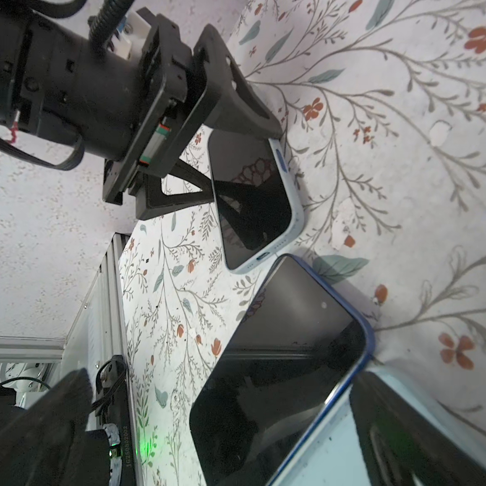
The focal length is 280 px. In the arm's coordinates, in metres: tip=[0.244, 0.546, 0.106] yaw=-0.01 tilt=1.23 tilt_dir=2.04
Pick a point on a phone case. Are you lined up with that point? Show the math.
Phone case: pixel (294, 229)
Going straight down, the gripper lands at: (335, 390)
Error right in the picture ≈ -0.009 m
Error up in the picture ≈ 0.084 m
Picture right, in the arm's axes = (cos(yaw), sin(yaw)) = (cos(-0.01), sin(-0.01)) = (1.000, -0.010)
Picture up, in the arm's axes = (-sin(yaw), cos(yaw)) = (0.010, 1.000)
Move = error right · picture right + error up · picture up = -0.009 · (1.000, -0.010) + 0.084 · (0.010, 1.000) = (-0.008, 0.084) m
New position = tip + move = (0.244, 0.546) + (-0.008, 0.084) = (0.236, 0.630) m
Length of the move = √((-0.008)² + 0.084²) = 0.084 m
Lined up (within 0.02 m)? 0.084 ≥ 0.02, so no
